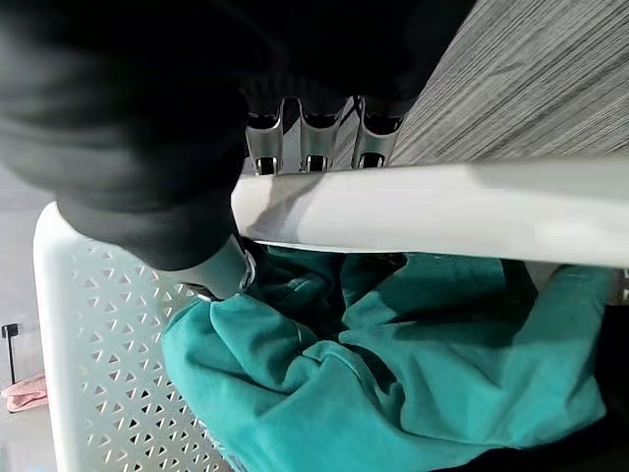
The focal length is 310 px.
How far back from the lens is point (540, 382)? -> About 10.0 cm.
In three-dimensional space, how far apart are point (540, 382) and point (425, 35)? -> About 10.7 cm.
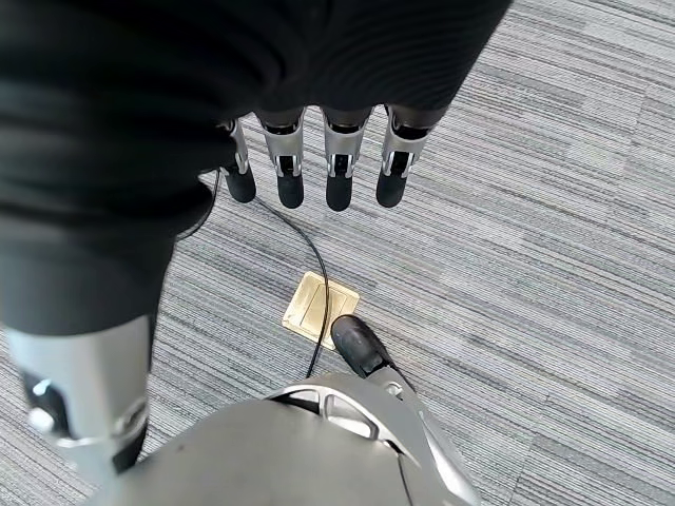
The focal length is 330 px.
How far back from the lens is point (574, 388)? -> About 57.3 cm.
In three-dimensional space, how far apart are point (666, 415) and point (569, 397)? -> About 16.5 cm.
